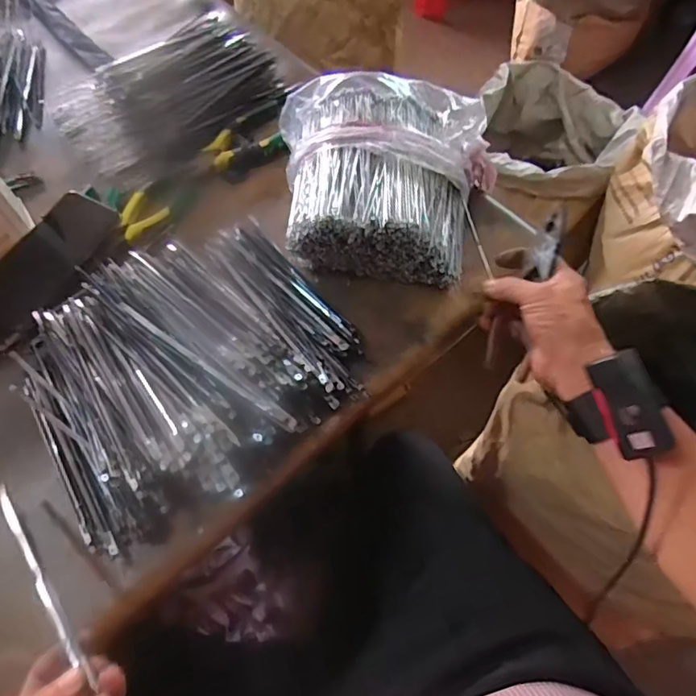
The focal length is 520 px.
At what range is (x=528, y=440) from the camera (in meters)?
0.64

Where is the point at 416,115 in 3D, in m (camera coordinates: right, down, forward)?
(0.069, -0.236, 0.529)

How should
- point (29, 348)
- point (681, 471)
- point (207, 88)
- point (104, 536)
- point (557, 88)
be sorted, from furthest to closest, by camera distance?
point (557, 88) > point (207, 88) > point (29, 348) > point (104, 536) > point (681, 471)

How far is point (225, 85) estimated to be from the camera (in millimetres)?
658

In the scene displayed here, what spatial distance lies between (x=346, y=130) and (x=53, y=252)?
0.34 metres

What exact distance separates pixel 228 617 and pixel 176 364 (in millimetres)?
583

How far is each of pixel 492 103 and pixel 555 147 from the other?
271 millimetres

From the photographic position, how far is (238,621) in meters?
0.86

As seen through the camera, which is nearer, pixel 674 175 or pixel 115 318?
pixel 115 318

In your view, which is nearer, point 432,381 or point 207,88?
point 207,88

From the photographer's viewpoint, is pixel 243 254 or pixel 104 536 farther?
pixel 243 254

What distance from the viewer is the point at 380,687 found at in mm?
502

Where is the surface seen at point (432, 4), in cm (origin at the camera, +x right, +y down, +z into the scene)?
(28.6, -115.8, 175.9)

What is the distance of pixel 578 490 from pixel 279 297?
0.42 meters

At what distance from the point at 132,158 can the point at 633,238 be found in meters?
0.67

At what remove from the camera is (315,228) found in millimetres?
468

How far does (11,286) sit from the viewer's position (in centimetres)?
54.9

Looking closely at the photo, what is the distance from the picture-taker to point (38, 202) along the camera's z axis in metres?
0.59

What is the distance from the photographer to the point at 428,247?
1.568 ft

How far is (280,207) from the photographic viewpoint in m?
0.56

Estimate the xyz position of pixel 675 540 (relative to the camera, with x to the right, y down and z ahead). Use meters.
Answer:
(0.222, 0.131, 0.354)

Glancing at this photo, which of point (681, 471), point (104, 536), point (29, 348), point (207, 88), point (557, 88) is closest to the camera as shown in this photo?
point (681, 471)

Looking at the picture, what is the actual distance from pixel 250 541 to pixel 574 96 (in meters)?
1.03
